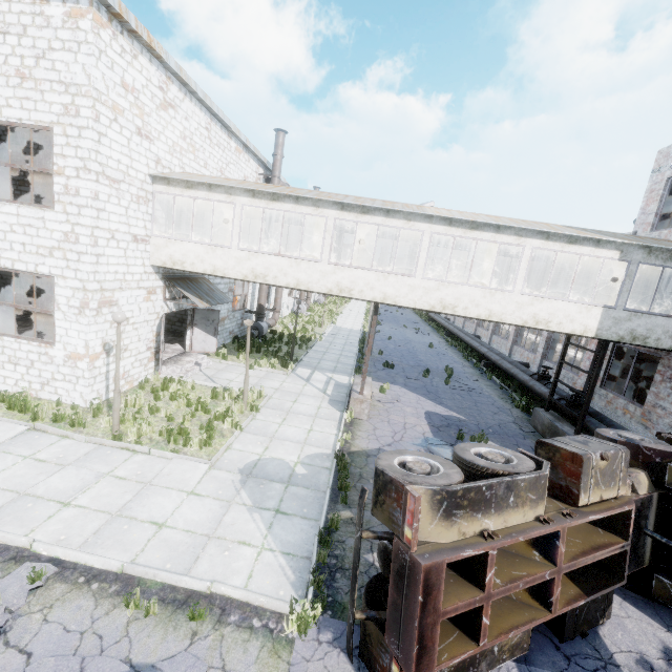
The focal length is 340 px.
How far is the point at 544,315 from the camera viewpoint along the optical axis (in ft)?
36.1

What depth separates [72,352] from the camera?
10.2 meters

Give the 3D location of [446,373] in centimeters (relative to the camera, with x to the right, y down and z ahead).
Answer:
(690, 232, 2092)

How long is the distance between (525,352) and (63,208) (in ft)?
82.9

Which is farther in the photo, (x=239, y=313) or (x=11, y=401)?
(x=239, y=313)

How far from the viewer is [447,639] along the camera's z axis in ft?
14.4

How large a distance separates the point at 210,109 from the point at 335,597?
17.0 meters

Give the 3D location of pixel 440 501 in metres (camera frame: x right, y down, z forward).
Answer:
(1.31, 2.08, 4.23)

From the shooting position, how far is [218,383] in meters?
14.0

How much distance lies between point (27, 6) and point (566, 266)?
1898 centimetres

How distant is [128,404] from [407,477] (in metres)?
9.94

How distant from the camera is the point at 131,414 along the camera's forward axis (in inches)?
393

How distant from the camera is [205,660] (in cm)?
452

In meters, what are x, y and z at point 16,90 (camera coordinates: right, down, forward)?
(-8.53, -6.54, 8.96)

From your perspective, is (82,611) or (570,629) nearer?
(82,611)

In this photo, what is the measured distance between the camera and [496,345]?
1117 inches

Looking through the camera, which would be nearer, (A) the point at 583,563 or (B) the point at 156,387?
(A) the point at 583,563

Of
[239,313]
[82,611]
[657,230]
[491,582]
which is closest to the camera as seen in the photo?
[491,582]

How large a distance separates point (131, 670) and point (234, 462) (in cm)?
469

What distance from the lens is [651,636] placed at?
587cm

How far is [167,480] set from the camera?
779cm

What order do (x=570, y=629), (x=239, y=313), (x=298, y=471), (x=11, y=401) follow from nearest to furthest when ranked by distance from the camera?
(x=570, y=629), (x=298, y=471), (x=11, y=401), (x=239, y=313)

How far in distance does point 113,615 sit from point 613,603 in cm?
874
